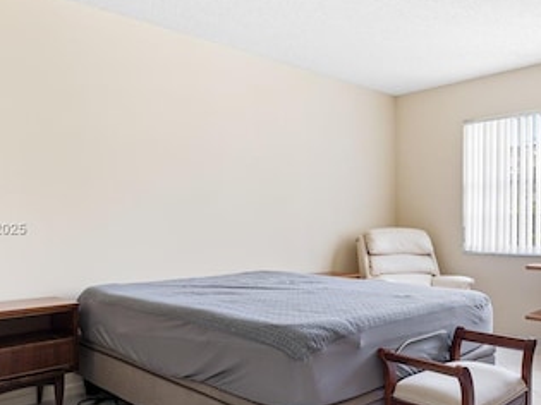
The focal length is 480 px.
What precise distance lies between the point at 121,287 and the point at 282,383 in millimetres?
1861

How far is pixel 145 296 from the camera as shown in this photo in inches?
121

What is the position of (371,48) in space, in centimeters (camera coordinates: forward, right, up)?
(422, 91, 134)

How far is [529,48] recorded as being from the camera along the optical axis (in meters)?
3.96

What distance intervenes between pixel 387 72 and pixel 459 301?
290 centimetres

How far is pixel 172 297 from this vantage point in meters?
2.98

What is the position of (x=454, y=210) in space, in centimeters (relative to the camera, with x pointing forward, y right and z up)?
(507, 204, -8)

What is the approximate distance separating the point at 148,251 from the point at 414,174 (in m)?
3.13

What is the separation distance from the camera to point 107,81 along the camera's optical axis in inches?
152

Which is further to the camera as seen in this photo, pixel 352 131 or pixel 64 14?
pixel 352 131

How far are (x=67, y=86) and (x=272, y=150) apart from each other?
5.72 feet

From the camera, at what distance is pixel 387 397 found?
6.83 ft

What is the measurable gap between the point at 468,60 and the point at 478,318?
8.75ft

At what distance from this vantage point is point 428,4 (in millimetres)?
3289

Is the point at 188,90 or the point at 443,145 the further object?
the point at 443,145

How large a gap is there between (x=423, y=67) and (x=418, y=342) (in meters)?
3.14

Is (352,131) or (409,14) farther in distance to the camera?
(352,131)

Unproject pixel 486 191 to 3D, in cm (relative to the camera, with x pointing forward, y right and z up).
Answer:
(480, 228, 12)

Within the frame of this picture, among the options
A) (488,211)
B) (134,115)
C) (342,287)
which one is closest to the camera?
(342,287)

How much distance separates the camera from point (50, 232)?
360 cm

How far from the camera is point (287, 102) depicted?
4.84m

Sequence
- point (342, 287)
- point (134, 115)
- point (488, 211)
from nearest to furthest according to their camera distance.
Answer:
1. point (342, 287)
2. point (134, 115)
3. point (488, 211)

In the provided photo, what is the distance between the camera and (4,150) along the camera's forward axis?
3.47 metres
